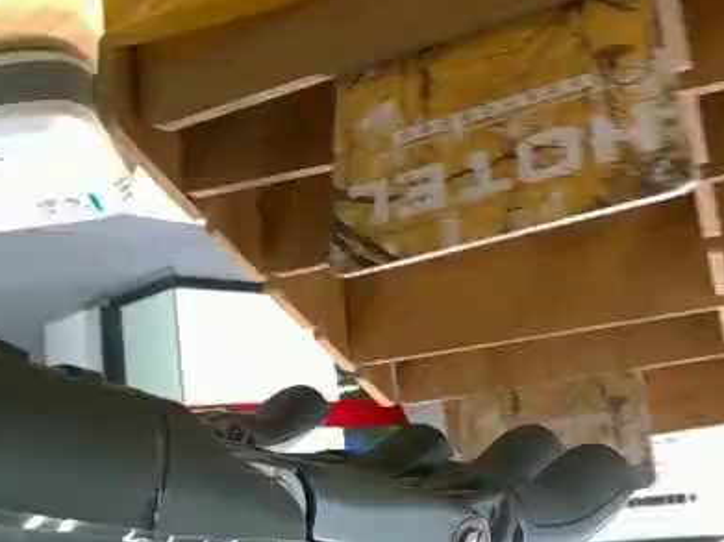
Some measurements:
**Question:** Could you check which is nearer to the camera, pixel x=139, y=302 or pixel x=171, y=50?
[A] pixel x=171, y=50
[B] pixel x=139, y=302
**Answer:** [A]

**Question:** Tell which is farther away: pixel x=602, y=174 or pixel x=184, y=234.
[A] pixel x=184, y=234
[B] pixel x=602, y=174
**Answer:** [A]

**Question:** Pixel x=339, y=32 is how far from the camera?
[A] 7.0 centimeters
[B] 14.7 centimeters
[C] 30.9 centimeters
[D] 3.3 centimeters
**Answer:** [B]

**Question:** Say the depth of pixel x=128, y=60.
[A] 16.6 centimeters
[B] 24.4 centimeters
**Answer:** [A]

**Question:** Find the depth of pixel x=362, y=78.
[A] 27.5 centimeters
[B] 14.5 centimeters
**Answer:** [B]

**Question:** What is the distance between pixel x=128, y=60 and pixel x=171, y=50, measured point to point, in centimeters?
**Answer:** 0.9 centimeters

